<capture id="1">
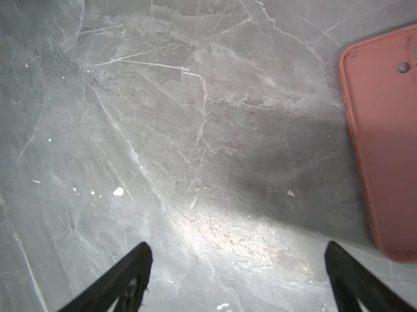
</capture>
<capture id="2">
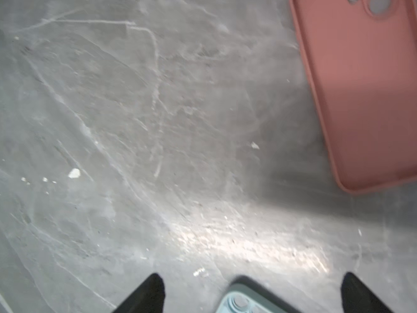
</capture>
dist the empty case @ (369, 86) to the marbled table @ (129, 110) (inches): 7.8
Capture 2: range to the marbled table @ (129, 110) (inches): 8.2
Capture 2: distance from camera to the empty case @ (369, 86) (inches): 5.3
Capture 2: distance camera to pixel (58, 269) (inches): 9.7
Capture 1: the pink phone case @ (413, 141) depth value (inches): 4.1
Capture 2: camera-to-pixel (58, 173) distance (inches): 9.5
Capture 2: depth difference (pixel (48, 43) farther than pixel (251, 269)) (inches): 2.7
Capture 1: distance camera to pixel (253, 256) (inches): 5.9
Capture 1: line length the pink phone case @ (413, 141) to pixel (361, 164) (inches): 1.5
